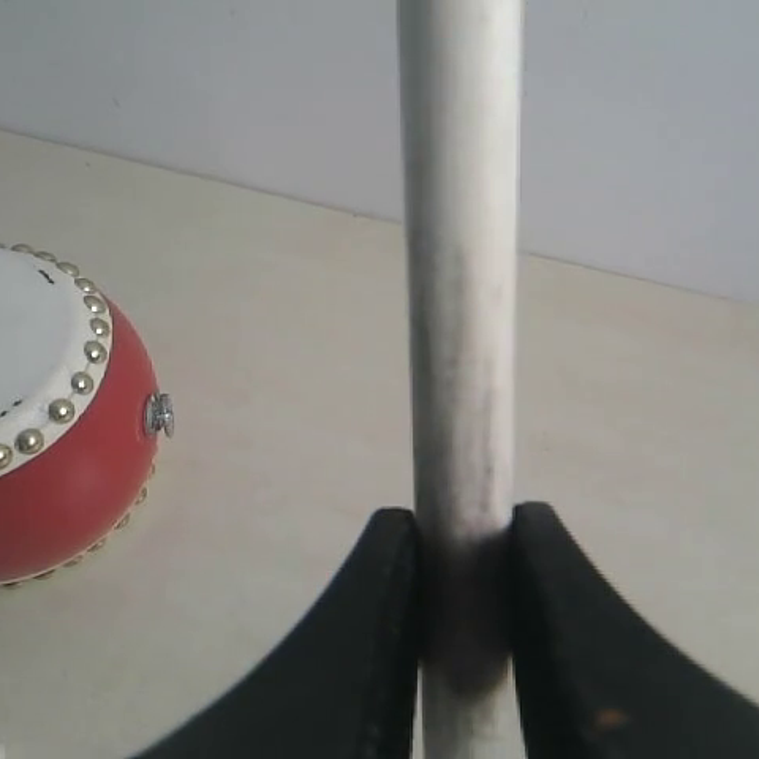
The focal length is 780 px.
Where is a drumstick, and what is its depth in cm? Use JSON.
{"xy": [460, 46], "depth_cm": 8.4}
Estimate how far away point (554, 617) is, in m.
0.084
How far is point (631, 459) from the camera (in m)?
0.409
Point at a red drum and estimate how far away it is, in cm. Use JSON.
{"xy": [57, 407], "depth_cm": 29.2}
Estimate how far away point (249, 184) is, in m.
0.511
